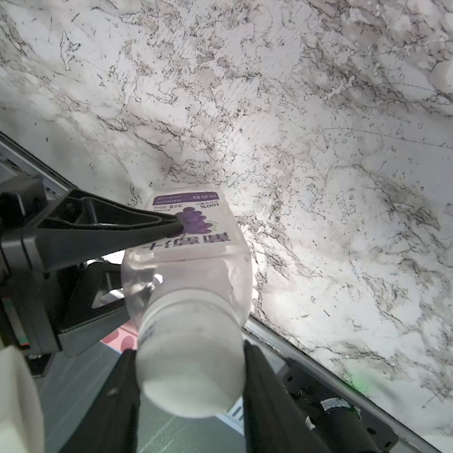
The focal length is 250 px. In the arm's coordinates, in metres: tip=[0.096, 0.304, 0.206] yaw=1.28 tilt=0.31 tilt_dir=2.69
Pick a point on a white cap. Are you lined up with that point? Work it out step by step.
White cap: pixel (190, 354)
Going straight down, the gripper lands at: (199, 364)
Error right in the image: about -0.004 m
Error up in the image: about 0.013 m
Image right, in the arm's axes = (cos(yaw), sin(yaw)) = (cos(1.28), sin(1.28)) = (0.287, 0.958)
Image up, in the arm's axes = (-sin(yaw), cos(yaw)) = (-0.958, 0.287)
Move = error right * image right + error up * image up = -0.004 * (0.287, 0.958) + 0.013 * (-0.958, 0.287) = (-0.014, 0.000) m
Goal = tip + move = (0.096, 0.304) + (-0.014, 0.000) = (0.082, 0.304) m
Length of the move = sqrt((-0.014)^2 + 0.000^2) = 0.014 m
Lined up (within 0.02 m)? 0.014 < 0.02, so yes
